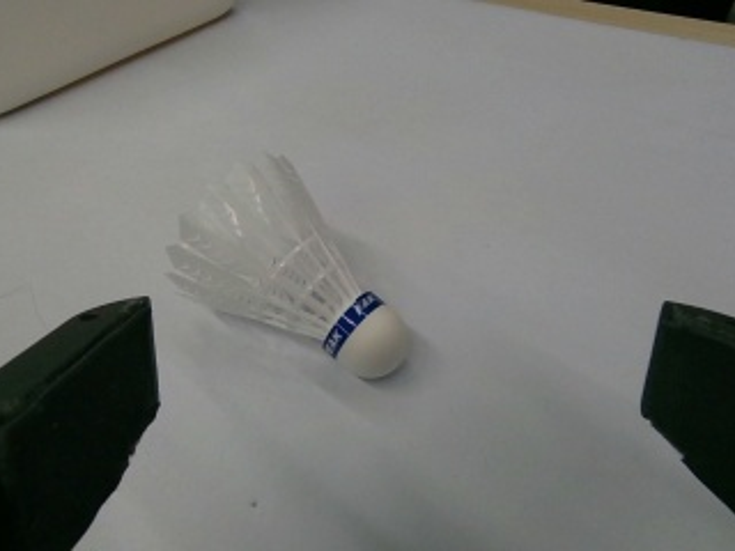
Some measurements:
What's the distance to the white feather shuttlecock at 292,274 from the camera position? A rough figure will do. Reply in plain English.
The white feather shuttlecock at 292,274 sits about 16 centimeters away.
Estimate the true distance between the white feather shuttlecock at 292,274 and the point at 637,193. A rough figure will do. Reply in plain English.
16 centimeters
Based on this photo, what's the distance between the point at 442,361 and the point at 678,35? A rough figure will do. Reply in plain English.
Roughly 31 centimeters.
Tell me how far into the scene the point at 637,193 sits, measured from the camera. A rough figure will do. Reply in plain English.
Close to 23 centimeters.
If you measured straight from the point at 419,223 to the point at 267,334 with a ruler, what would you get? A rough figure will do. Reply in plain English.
Just about 8 centimeters.
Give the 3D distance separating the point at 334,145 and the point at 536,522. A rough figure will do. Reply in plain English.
Close to 20 centimeters.
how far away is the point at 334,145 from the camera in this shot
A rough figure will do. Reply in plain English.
I'd estimate 27 centimeters.
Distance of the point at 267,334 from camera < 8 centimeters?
no
